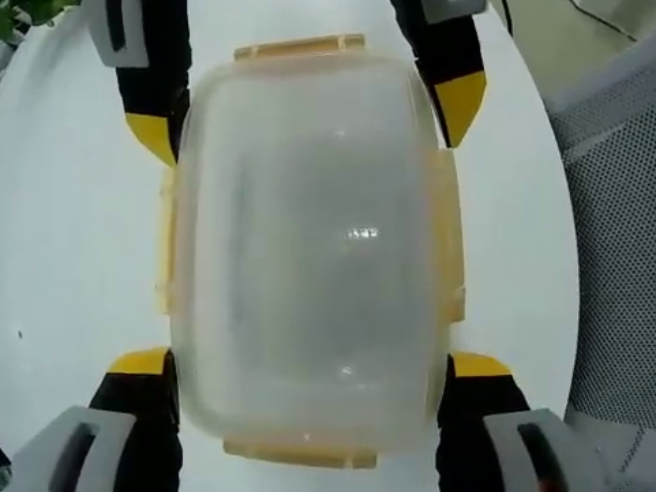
The z-distance from the camera to the surface at (476, 202) is 17 centimetres.
Measured from the camera, the closer of the surface at (501, 169) and the surface at (85, 255) is the surface at (501, 169).
Comparing the surface at (119, 176) with the surface at (225, 284), the nearer to the camera is the surface at (225, 284).
The actual distance between the surface at (119, 176) and the surface at (85, 255) is close to 8 centimetres.
Along the camera's viewing axis, the surface at (498, 236) is 16 centimetres out.
From the viewpoint of this photo, the surface at (338, 201) is 14 centimetres away.
The estimated distance from the surface at (225, 284) to the surface at (338, 201) is 7 centimetres.
